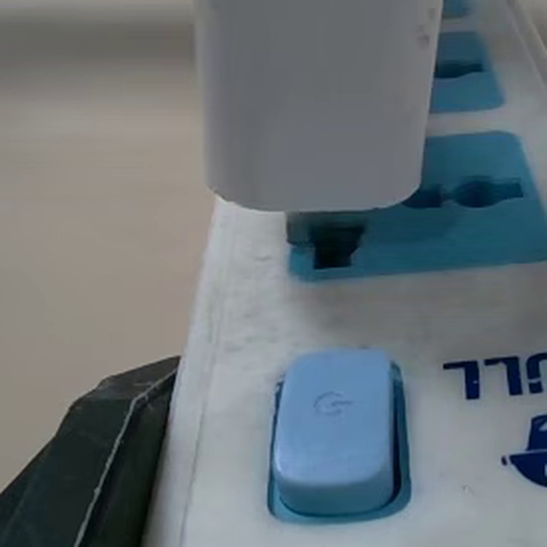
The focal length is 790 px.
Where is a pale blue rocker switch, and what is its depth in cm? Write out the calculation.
Position in the image: (336, 432)
Endpoints: (272, 429), (393, 436)
Apparent span = √((393 - 272)² + (436 - 429)²) = 121 px
Actual span ≈ 1.1 cm
Distance = focal length · actual span / apparent span = 790 · 1.1 / 121 = 7.2 cm
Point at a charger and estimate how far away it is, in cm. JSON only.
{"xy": [320, 14], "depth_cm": 7.0}
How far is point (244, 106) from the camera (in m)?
0.076
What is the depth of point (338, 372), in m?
0.075
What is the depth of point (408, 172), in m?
0.084
